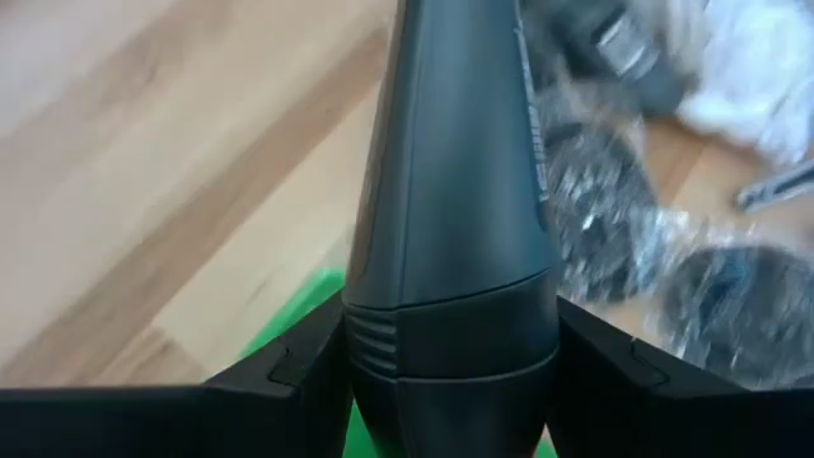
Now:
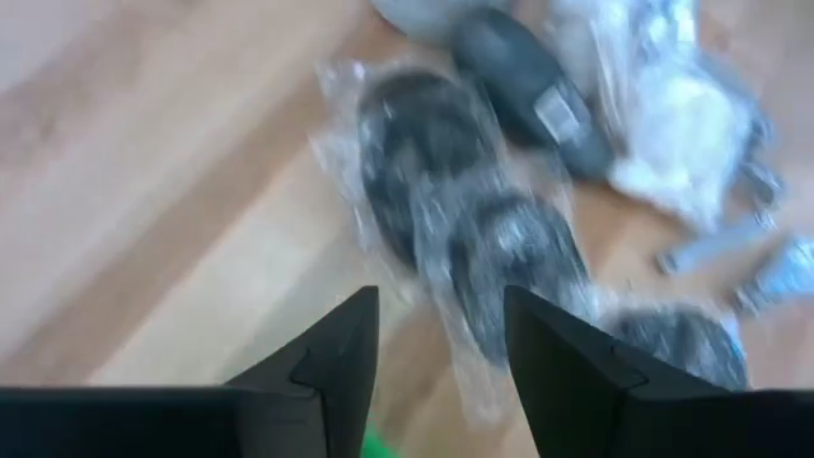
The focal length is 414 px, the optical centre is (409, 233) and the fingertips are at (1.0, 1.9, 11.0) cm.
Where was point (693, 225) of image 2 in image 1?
[774, 156]
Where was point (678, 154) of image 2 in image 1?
[755, 81]
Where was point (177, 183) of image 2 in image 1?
[257, 122]
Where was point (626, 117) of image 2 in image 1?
[696, 51]
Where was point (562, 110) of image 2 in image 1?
[625, 43]
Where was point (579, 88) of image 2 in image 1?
[643, 24]
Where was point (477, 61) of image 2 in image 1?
[541, 1]
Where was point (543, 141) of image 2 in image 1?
[605, 72]
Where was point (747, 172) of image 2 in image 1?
out of view
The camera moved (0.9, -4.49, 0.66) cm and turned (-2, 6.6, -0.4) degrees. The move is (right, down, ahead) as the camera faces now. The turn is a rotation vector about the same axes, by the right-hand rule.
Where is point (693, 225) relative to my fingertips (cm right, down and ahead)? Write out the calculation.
Match in image 1: (774, 156)
Lens distortion: small
With the camera's turn undone = (774, 156) rotated by (2, -6.6, 0.4) degrees = (699, 151)
Disparity in y = 151 - 225 = -74 px
Pixels from centre = 151 - 233 = -82 px
Depth = (focal length * move down - pixels from centre * move ahead) / disparity = (414 * (-4.49) - (-82) * 0.66) / (-74) = (-1858.86 - (-54.12)) / (-74) = -1804.74 / (-74) = 24.4 cm
Right of the camera ~ 17.0 cm
Down from the camera ~ -0.4 cm
From the fingertips = (right, down, depth) - fingertips = (17.0, -0.4, 24.4) - (1.0, 1.9, 11.0) = (16.0, -2.3, 13.4) cm
Between the fingers? no
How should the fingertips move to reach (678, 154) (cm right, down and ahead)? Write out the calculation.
Match in image 1: (755, 81)
Lens distortion: small
With the camera's turn undone = (755, 81) rotated by (2, -6.6, 0.4) degrees = (685, 80)
Disparity in y = 80 - 154 = -74 px
Pixels from centre = 80 - 233 = -153 px
Depth = (focal length * move down - pixels from centre * move ahead) / disparity = (414 * (-4.49) - (-153) * 0.66) / (-74) = (-1858.86 - (-100.98)) / (-74) = -1757.88 / (-74) = 23.8 cm
Right of the camera ~ 15.7 cm
Down from the camera ~ -4.6 cm
From the fingertips = (right, down, depth) - fingertips = (15.7, -4.6, 23.8) - (1.0, 1.9, 11.0) = (14.7, -6.5, 12.8) cm
Between the fingers? no
